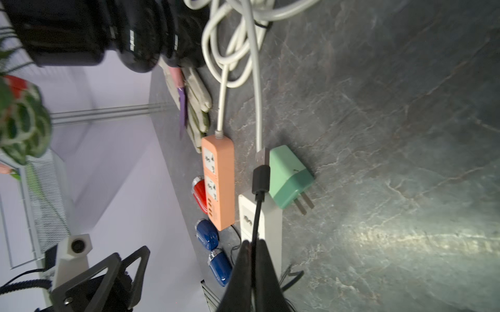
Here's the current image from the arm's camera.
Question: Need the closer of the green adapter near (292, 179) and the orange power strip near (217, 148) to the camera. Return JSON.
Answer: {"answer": "green adapter"}

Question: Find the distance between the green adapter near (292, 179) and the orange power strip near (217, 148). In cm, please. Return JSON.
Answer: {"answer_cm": 12.9}

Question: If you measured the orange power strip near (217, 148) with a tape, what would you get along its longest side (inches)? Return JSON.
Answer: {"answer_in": 6.1}

